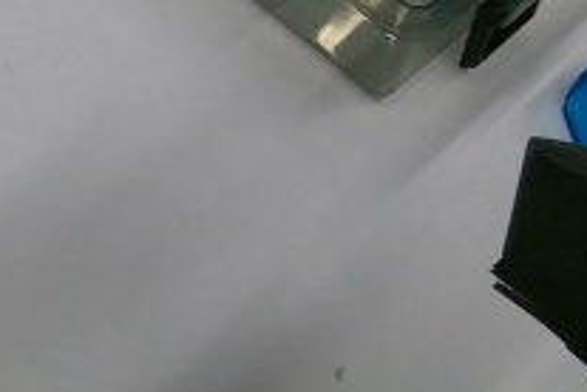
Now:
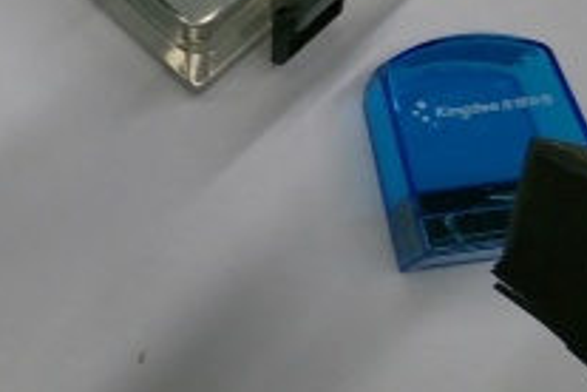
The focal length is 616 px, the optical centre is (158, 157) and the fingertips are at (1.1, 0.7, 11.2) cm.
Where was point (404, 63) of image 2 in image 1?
out of view
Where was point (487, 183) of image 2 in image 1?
out of view
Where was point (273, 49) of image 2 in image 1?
[465, 51]
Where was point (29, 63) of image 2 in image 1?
[196, 66]
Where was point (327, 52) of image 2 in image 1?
[516, 59]
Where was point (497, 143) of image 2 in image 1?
out of view
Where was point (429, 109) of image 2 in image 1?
out of view
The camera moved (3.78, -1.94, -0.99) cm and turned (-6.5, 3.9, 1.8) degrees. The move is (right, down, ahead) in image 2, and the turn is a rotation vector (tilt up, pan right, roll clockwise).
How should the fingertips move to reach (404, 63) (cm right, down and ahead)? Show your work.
Match in image 1: out of view, so can't triangulate
Estimated depth ≈ 16.5 cm
Right of the camera = (x − centre x) × depth ÷ focal length = (404 − 158) × 16.5 ÷ 616 = 6.6 cm
Down from the camera = (y − centre y) × depth ÷ focal length = (63 − 157) × 16.5 ÷ 616 = -2.5 cm
From the fingertips = (right, down, depth) − fingertips = (6.6, -2.5, 16.5) − (1.1, 0.7, 11.2) = (5.5, -3.2, 5.3) cm
Would the fingertips close on that exact spot? no
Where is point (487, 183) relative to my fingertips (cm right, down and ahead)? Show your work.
Match in image 1: out of view, so can't triangulate
Estimated depth ≈ 15.0 cm
Right of the camera = (x − centre x) × depth ÷ focal length = (487 − 158) × 15.0 ÷ 616 = 8.0 cm
Down from the camera = (y − centre y) × depth ÷ focal length = (183 − 157) × 15.0 ÷ 616 = 0.6 cm
From the fingertips = (right, down, depth) − fingertips = (8.0, 0.6, 15.0) − (1.1, 0.7, 11.2) = (6.9, -0.1, 3.8) cm
Would the fingertips close on that exact spot? no
